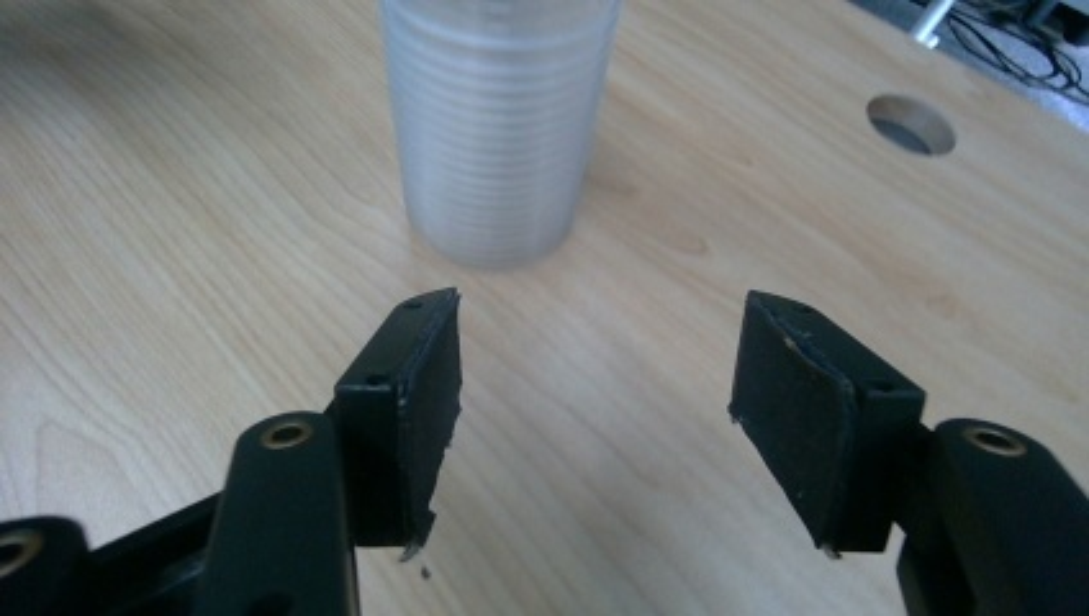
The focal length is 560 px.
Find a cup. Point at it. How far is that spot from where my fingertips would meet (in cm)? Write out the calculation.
Where the fingertips would meet: pixel (587, 339), depth: about 11.2 cm
Cup: pixel (496, 62), depth: about 14.1 cm
Ahead = object depth - fingertip depth = 14.1 - 11.2 = 2.9 cm
Right of the fingertips: about -2.1 cm
Down from the fingertips: about -6.9 cm
Straight-line distance = sqrt(ahead^2 + right^2 + down^2) = sqrt(2.9^2 + (-2.1)^2 + (-6.9)^2) = 7.8 cm
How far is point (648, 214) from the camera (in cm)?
25.0
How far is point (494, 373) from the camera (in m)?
0.200
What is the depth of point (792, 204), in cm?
26.4
